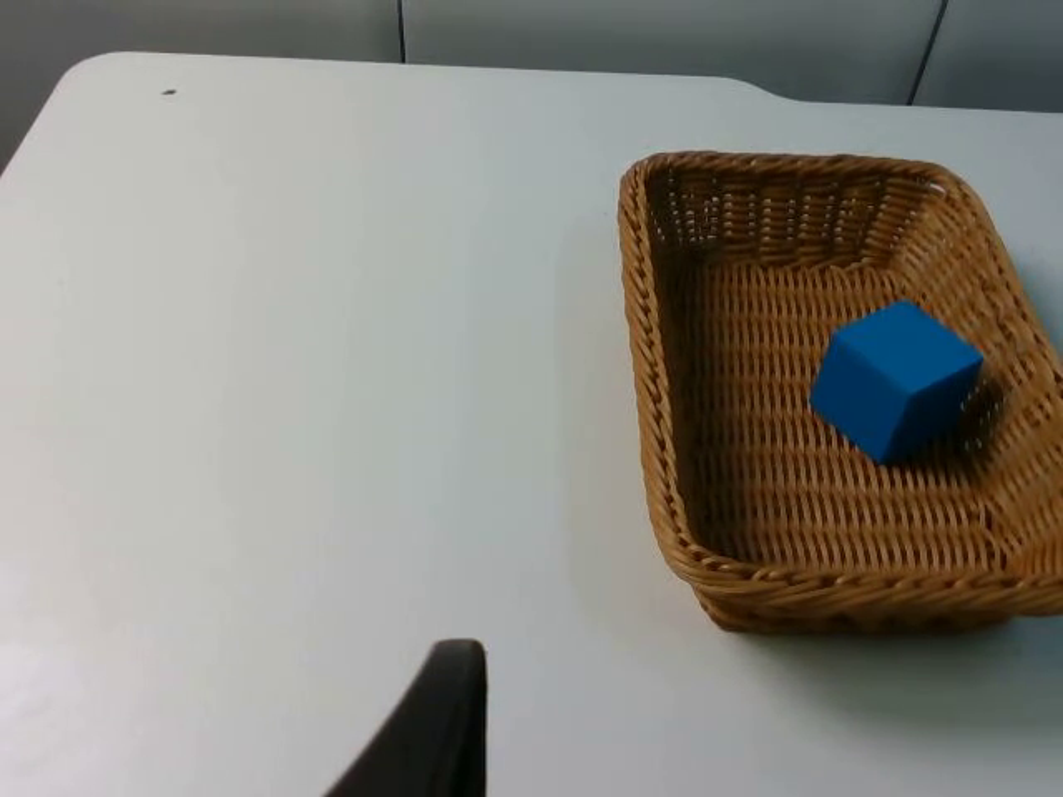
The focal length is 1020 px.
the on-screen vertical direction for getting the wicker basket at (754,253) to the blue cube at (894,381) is down
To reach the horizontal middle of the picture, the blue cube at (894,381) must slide left.
